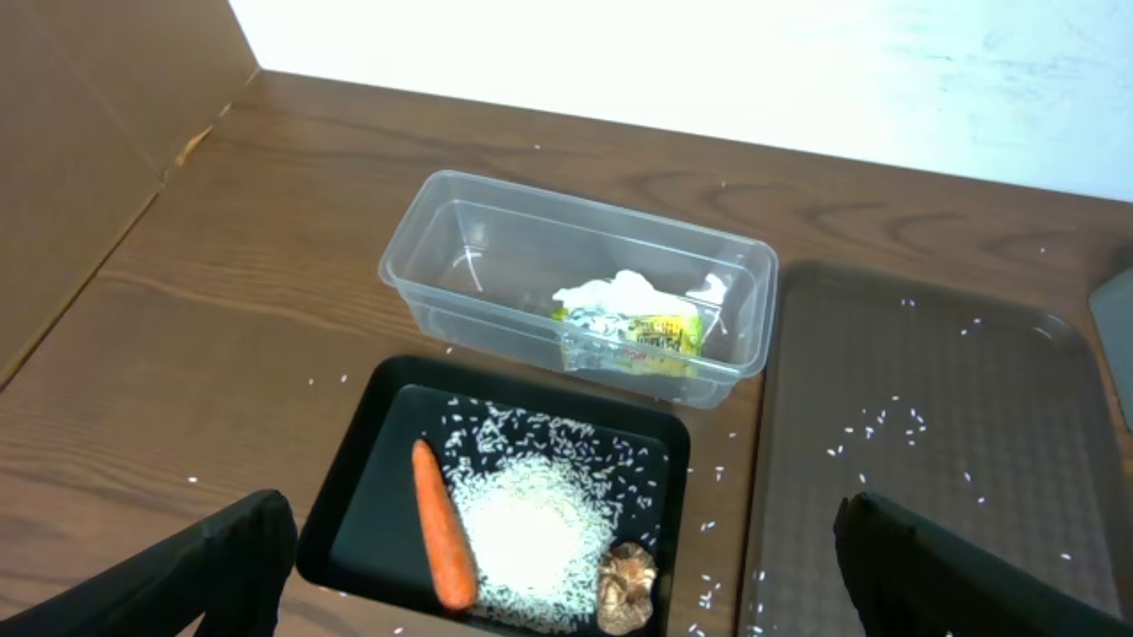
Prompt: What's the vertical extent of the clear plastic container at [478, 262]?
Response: 99 millimetres

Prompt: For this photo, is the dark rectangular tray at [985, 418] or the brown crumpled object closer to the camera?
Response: the brown crumpled object

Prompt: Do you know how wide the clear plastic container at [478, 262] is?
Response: 156 millimetres

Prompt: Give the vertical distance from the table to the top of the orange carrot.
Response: 27 millimetres

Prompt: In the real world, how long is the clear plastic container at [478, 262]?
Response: 320 millimetres

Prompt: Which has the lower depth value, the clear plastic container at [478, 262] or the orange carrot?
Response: the orange carrot

